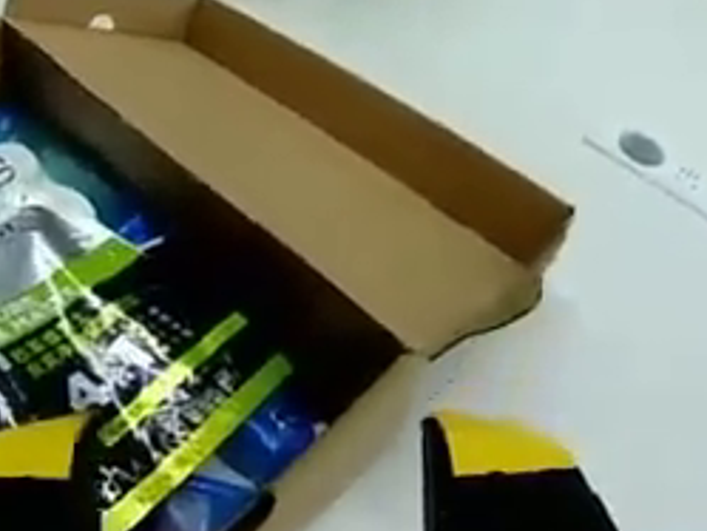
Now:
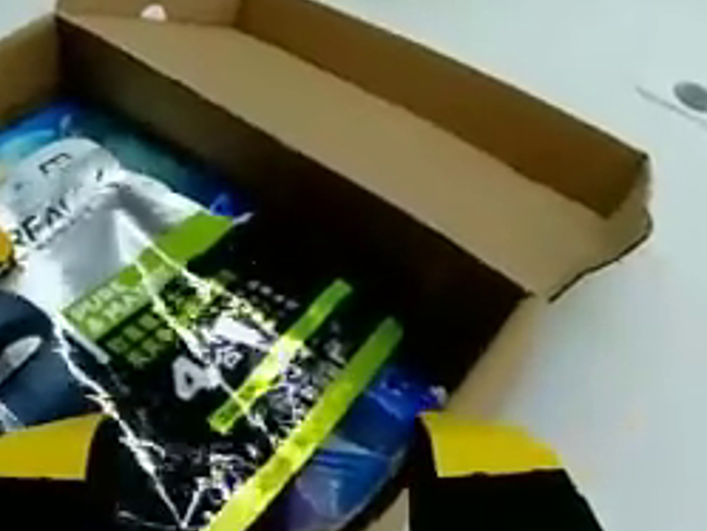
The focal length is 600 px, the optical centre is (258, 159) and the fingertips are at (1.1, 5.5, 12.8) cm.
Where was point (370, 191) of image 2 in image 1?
[272, 234]
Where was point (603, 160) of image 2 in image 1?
[529, 209]
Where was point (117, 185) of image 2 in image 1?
[38, 208]
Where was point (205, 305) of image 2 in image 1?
[105, 327]
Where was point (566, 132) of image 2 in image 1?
[495, 178]
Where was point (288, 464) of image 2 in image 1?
[167, 480]
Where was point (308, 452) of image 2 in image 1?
[184, 473]
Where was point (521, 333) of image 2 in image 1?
[399, 386]
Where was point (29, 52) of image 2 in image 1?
out of view
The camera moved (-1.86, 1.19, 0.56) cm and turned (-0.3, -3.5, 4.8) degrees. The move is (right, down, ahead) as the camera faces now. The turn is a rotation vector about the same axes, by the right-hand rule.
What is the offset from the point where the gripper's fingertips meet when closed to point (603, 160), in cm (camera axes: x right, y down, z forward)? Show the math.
In image 1: (529, 209)
Lens distortion: too large to triangulate
Depth by eye ≈ 27.1 cm
Right of the camera ≈ 17.7 cm
Down from the camera ≈ 0.1 cm
Offset = (right, down, depth) − fingertips = (17.7, 0.1, 27.1) − (1.1, 5.5, 12.8) = (16.6, -5.4, 14.3) cm
Would the fingertips close on that exact spot? no
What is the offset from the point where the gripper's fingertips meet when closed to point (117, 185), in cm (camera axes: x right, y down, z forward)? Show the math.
In image 1: (38, 208)
Lens distortion: too large to triangulate
Depth by eye ≈ 27.0 cm
Right of the camera ≈ -6.5 cm
Down from the camera ≈ 1.2 cm
Offset = (right, down, depth) − fingertips = (-6.5, 1.2, 27.0) − (1.1, 5.5, 12.8) = (-7.6, -4.3, 14.2) cm
Would the fingertips close on that exact spot? no
